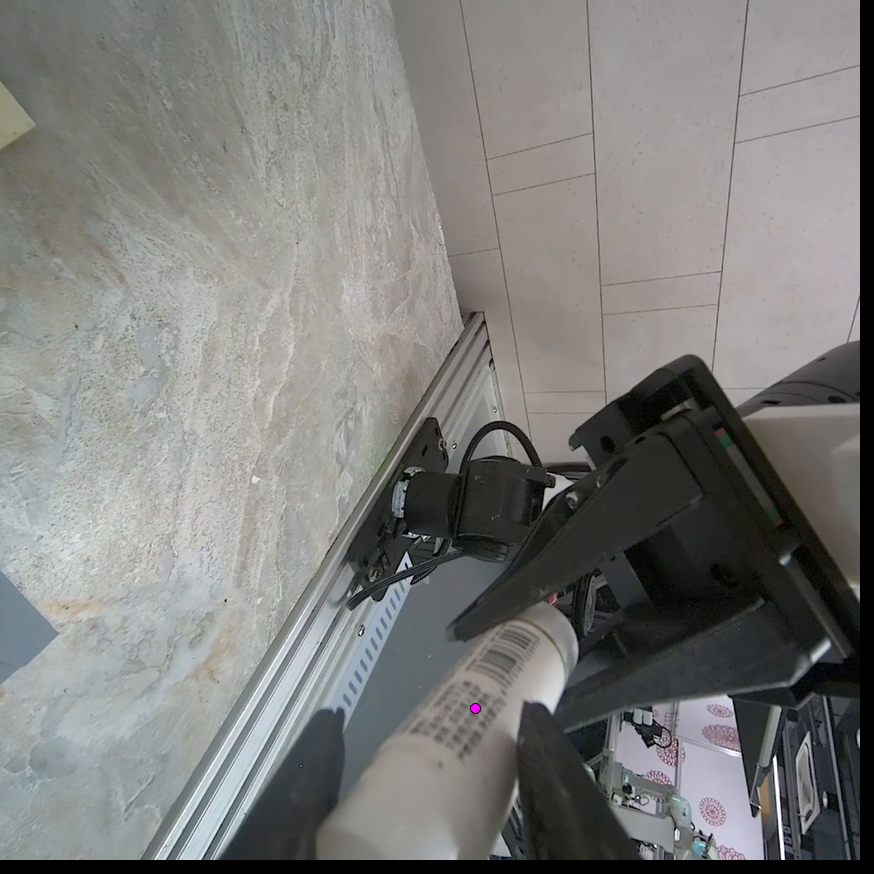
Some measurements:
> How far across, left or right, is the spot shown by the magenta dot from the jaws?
1.1 cm right
